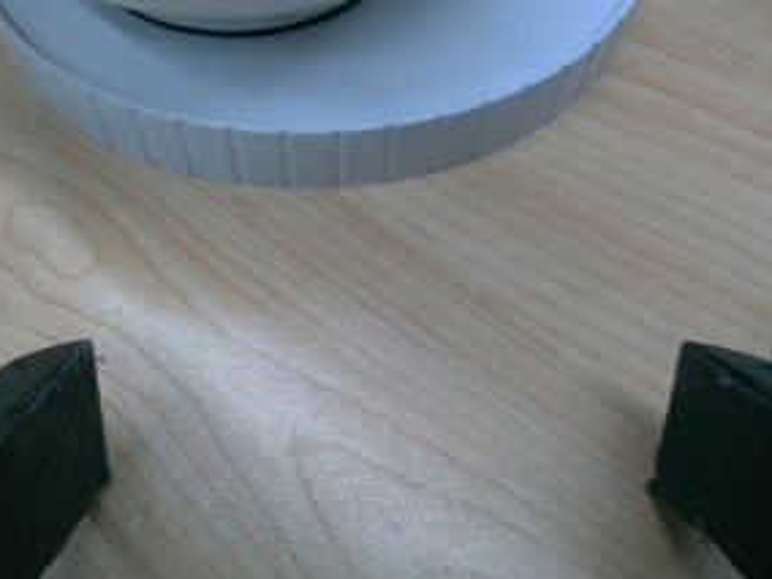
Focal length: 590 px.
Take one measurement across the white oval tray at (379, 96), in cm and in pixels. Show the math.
Physical size ≈ 12.1 cm
Edge pixels: (36, 93), (580, 93)
Size in the image = 580 − 36 = 544 px
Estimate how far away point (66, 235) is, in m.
0.118
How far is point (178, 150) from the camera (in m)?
0.120
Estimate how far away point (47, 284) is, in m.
0.113
